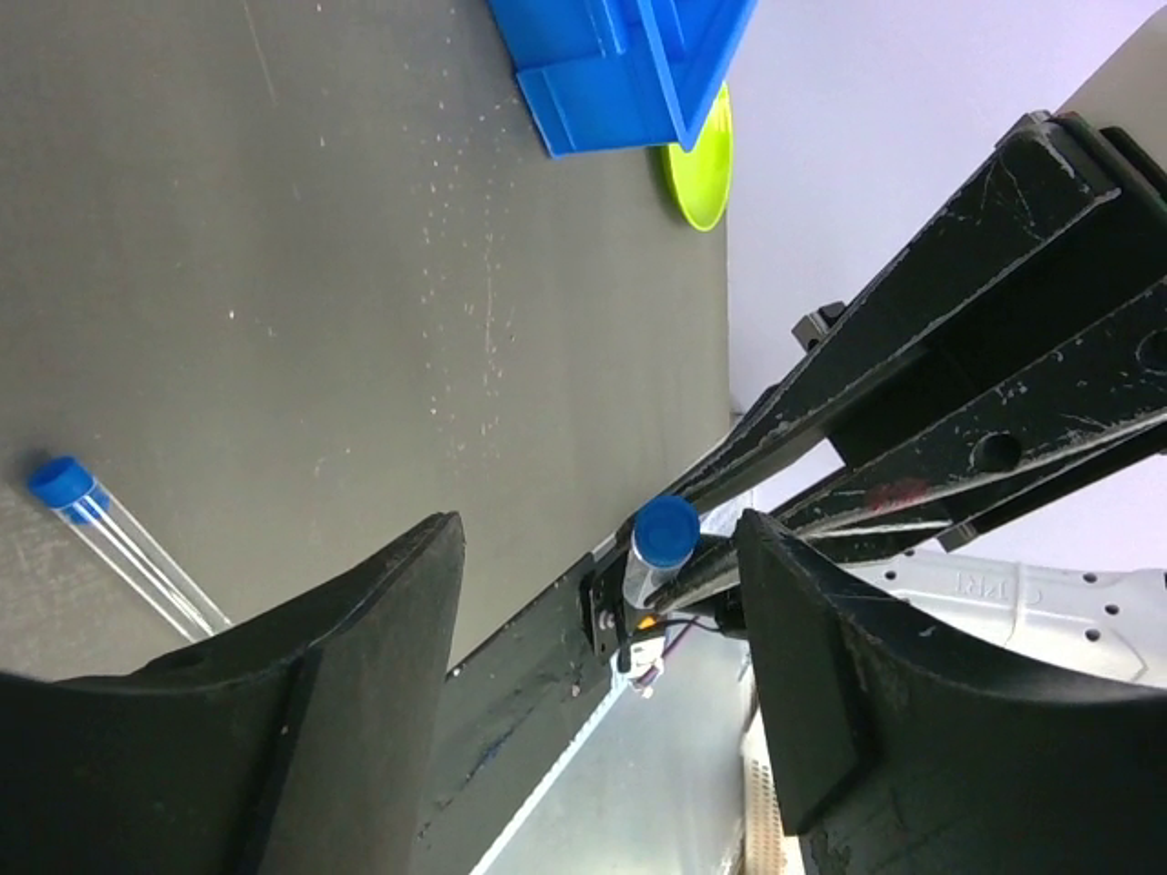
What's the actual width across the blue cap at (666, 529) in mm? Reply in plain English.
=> I'd put it at 13 mm.
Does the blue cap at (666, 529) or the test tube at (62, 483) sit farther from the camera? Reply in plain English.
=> The test tube.
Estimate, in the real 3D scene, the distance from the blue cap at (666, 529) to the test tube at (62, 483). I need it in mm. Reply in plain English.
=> Somewhere around 167 mm.
